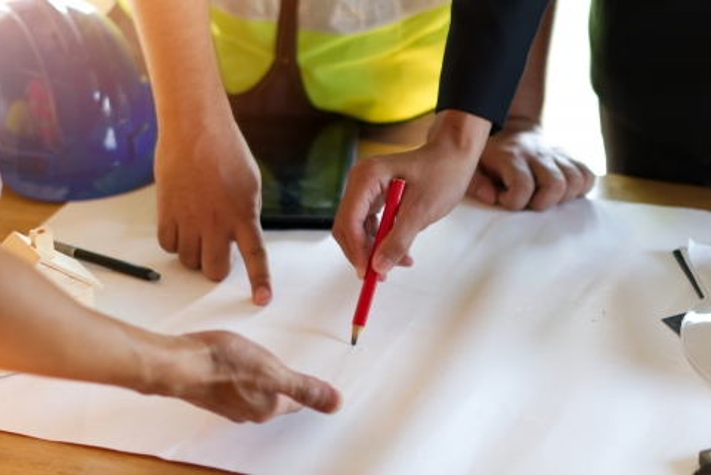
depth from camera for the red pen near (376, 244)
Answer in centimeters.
118

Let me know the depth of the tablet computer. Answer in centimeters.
143

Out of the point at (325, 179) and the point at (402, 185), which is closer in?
point at (402, 185)

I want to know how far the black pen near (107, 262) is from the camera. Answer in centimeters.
126

